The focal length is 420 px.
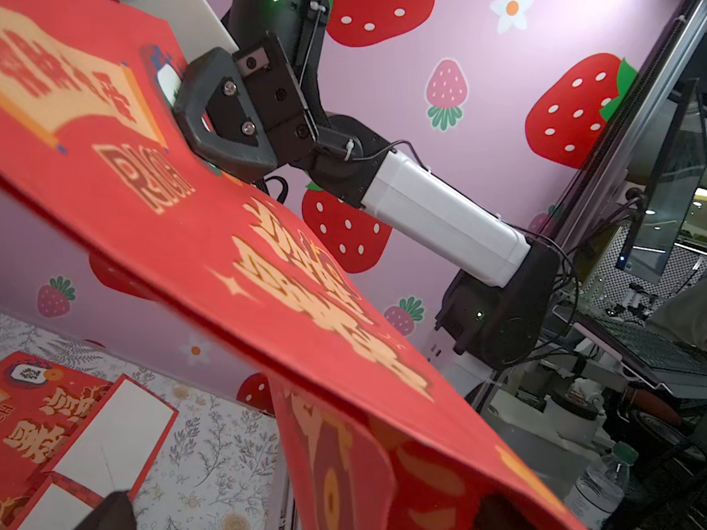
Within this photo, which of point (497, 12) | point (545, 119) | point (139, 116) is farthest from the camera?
point (545, 119)

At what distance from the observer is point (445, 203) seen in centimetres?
38.0

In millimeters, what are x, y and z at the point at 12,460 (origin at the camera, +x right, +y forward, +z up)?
(-403, 465, -215)

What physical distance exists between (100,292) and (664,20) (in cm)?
97.3

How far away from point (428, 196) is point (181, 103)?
0.243 meters

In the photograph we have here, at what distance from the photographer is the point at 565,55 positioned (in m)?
0.647

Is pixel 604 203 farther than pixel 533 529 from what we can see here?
Yes

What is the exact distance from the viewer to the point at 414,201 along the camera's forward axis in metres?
0.367

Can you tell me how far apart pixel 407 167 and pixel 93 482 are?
19.21 inches

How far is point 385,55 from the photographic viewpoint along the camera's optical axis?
2.097 ft

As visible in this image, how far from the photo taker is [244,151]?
20.4 centimetres

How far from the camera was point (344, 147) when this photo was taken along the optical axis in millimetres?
308

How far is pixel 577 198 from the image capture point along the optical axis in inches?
27.22

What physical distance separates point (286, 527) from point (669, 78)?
789mm

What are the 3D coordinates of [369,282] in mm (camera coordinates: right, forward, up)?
(23, 736, -30)

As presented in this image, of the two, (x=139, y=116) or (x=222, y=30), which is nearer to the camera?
(x=139, y=116)

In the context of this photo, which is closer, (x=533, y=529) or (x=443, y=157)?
(x=533, y=529)

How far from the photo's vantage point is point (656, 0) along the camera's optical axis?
0.631m

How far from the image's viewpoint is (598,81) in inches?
25.97

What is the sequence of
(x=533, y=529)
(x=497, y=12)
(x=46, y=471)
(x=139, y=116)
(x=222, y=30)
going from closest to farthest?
1. (x=533, y=529)
2. (x=139, y=116)
3. (x=222, y=30)
4. (x=46, y=471)
5. (x=497, y=12)

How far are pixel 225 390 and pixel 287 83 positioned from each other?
2.219 feet

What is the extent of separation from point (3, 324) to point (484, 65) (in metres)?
0.849

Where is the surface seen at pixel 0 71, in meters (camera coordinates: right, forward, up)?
(-0.060, 0.067, 0.031)
